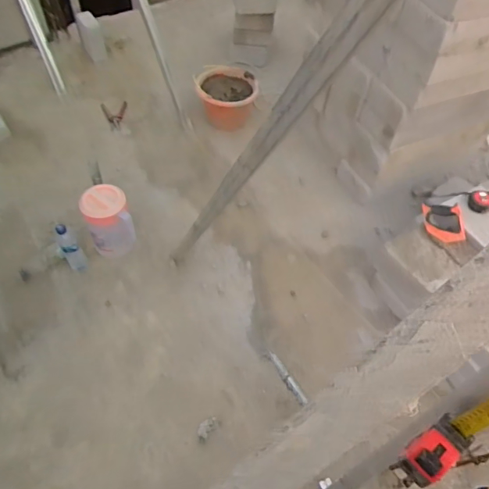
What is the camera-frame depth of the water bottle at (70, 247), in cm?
154.0
